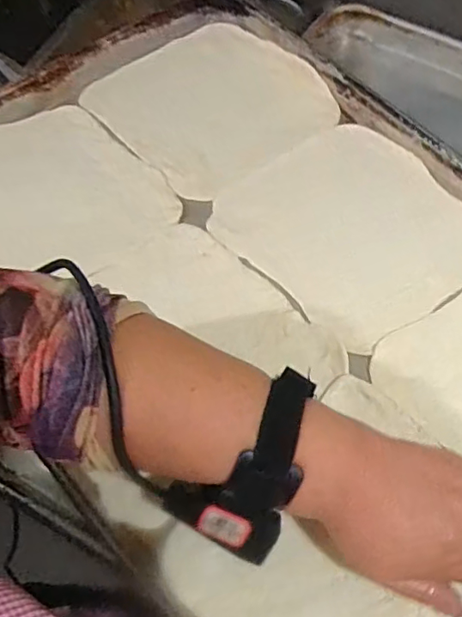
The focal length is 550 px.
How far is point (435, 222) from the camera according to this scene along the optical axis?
0.472 meters

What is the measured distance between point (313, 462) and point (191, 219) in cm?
27.1

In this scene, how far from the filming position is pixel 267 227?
0.478m

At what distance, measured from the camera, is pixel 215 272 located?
46.1 centimetres

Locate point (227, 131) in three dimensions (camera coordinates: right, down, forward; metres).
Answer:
(0.004, -0.153, 0.554)

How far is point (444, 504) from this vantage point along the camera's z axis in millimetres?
274

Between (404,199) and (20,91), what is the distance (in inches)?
13.79

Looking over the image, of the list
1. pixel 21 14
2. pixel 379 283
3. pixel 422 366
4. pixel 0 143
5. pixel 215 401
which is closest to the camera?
pixel 215 401

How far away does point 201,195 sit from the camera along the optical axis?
50.6 centimetres

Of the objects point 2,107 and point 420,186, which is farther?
point 2,107

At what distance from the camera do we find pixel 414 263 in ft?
1.469

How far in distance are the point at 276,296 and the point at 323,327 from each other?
0.045m

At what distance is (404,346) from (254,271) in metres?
0.133

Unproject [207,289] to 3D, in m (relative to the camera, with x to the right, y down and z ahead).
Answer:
(-0.014, -0.010, 0.452)

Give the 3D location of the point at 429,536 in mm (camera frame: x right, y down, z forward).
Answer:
(110, 124, 271)

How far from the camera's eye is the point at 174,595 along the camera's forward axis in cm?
31.8

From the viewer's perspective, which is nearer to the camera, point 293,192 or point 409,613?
point 409,613

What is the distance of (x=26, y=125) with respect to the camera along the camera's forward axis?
56.4 cm

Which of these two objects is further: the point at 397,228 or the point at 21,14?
the point at 21,14

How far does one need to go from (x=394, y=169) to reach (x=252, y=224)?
13.9 cm

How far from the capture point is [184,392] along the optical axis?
27.4cm

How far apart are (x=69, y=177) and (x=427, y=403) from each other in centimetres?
35.6

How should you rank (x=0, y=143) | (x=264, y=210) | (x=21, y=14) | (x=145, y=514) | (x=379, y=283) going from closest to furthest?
(x=145, y=514), (x=379, y=283), (x=264, y=210), (x=0, y=143), (x=21, y=14)
